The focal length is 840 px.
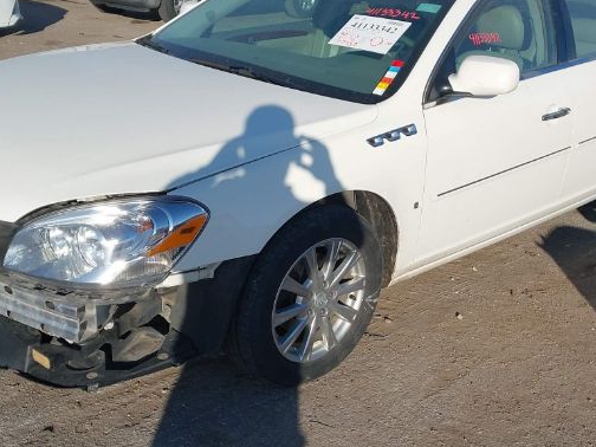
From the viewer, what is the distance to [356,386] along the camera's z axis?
3.68 meters

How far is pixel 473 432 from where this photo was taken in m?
3.43

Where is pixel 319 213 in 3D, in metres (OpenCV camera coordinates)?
(0.09, -0.04, 3.38)

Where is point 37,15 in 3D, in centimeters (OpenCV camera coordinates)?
(-397, -316, 1291)

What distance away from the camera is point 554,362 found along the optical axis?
158 inches

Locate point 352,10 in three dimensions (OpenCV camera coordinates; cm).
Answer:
(28, -107, 422)

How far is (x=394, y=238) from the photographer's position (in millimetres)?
3821

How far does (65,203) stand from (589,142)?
121 inches

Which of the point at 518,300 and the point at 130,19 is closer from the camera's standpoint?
the point at 518,300

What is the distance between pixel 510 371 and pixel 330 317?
0.94m

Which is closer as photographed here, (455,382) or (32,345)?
(32,345)

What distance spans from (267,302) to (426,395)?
901 millimetres

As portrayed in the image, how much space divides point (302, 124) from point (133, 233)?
0.89 m

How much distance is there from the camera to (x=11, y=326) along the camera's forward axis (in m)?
3.07

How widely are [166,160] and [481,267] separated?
2.53 meters

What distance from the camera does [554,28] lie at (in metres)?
4.48

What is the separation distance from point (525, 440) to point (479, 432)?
0.19 m

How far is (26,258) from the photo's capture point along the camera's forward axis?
287 centimetres

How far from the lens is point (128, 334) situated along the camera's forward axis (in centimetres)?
308

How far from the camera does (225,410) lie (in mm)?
3452

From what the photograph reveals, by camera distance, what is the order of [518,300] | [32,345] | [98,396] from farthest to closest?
1. [518,300]
2. [98,396]
3. [32,345]

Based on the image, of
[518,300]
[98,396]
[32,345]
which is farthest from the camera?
[518,300]
